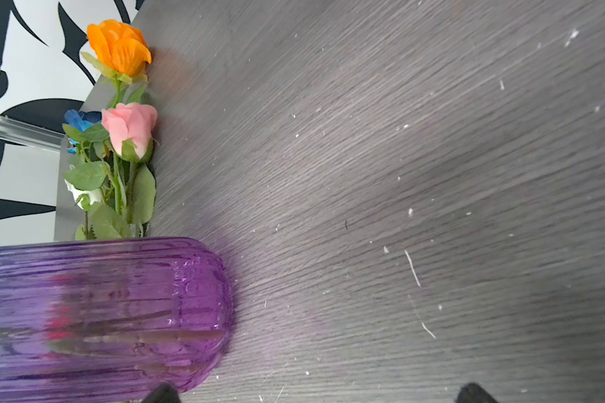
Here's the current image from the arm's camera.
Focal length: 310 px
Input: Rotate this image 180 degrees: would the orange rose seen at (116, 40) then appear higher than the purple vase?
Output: No
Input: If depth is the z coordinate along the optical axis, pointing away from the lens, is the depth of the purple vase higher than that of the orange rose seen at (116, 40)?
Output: No
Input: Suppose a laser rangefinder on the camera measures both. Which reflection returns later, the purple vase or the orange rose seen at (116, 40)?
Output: The orange rose
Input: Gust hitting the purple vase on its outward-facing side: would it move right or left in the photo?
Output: Right
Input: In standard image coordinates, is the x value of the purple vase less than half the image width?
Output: Yes
